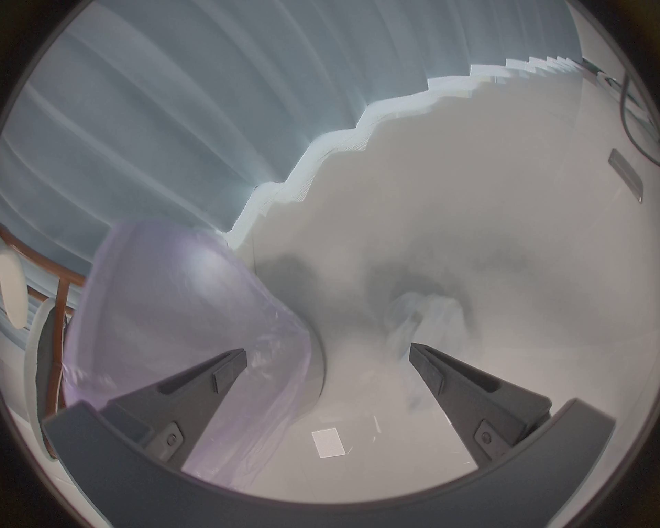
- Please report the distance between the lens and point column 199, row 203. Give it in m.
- ~0.36 m
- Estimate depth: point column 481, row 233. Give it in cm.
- ~18 cm
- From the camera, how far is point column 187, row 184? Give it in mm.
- ~328 mm
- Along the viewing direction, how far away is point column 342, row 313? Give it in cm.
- ~24 cm
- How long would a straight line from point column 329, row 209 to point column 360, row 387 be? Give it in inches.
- ~11 in
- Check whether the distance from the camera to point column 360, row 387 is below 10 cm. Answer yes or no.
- no
